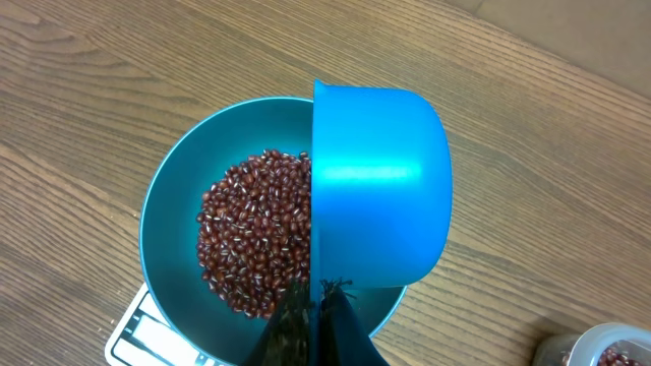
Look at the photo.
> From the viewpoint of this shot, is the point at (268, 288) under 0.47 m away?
yes
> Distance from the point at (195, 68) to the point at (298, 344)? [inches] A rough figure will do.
about 13 in
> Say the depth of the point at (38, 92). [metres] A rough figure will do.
about 0.31 m
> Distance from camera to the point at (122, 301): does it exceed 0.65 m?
no
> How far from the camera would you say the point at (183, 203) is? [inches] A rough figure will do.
about 9 in
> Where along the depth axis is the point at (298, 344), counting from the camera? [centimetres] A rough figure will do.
about 6 cm
